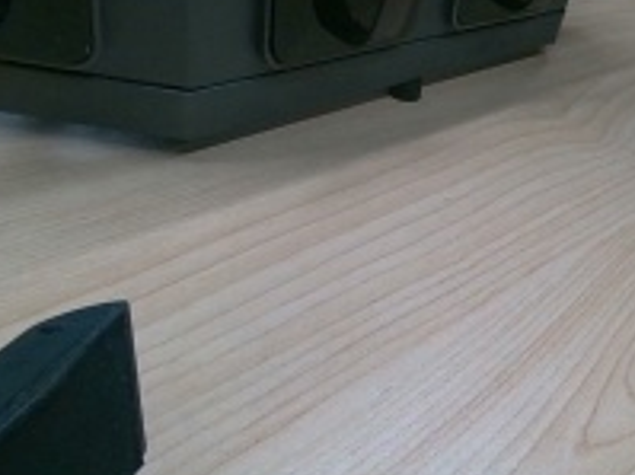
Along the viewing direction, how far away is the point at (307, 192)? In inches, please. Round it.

That's 12 in.

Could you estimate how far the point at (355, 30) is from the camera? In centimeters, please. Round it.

32 cm, roughly.

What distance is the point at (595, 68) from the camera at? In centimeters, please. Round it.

49 cm from the camera.

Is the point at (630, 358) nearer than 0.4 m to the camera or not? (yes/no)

Yes.

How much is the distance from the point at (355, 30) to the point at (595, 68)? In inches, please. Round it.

Roughly 10 in in a straight line.

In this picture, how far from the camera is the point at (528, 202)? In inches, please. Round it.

Roughly 13 in.

